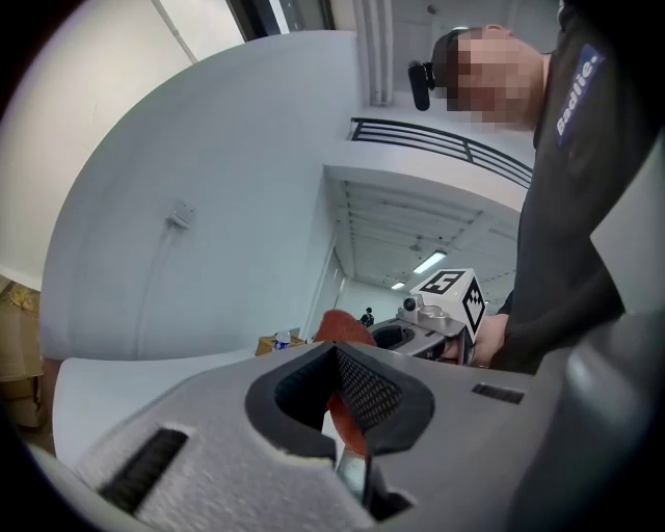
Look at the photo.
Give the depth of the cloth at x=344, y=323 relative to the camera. approximately 14 cm
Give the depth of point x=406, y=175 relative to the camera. approximately 120 cm
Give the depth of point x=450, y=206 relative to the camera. approximately 151 cm
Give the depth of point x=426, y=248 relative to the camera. approximately 244 cm
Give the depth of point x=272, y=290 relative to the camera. approximately 110 cm
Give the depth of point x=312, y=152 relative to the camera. approximately 115 cm
